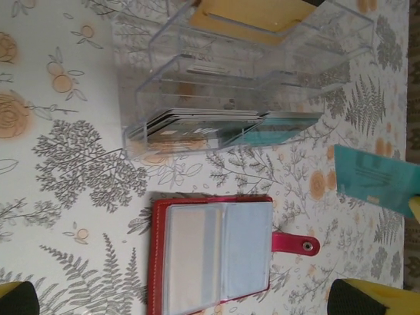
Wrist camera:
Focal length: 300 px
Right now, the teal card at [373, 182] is 0.166 metres from the gripper tips.
